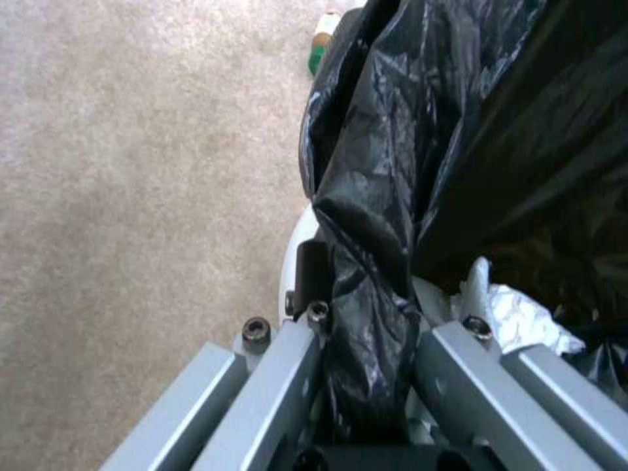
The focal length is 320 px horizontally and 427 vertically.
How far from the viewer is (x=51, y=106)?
425 mm

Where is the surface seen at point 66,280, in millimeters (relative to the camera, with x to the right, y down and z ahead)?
(-282, 40, 360)

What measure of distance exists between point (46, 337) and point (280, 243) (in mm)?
275

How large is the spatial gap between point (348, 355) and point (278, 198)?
1.280 ft

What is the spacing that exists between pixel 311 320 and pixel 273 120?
0.45m

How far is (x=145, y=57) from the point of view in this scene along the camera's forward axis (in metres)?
0.49

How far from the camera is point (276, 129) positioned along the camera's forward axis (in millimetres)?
515

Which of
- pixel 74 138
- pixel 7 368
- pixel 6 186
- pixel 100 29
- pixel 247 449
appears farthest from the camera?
pixel 100 29

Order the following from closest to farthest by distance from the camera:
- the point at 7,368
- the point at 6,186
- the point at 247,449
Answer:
the point at 247,449 → the point at 7,368 → the point at 6,186

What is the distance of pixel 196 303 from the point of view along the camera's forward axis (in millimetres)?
392

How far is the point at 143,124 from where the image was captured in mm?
454

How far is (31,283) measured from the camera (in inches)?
13.74

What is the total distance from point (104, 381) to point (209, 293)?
0.13 m

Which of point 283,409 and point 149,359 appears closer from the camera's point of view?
point 283,409

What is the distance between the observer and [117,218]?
399 mm

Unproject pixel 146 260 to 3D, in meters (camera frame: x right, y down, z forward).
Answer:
(-0.206, 0.024, 0.392)

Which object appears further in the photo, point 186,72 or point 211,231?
point 186,72

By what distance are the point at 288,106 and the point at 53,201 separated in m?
0.34

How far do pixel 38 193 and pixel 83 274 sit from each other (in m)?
0.10

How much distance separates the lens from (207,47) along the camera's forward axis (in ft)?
1.75

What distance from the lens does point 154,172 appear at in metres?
0.43

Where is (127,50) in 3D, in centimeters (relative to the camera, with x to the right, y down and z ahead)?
(-28.8, -21.3, 49.0)

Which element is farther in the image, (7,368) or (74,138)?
(74,138)
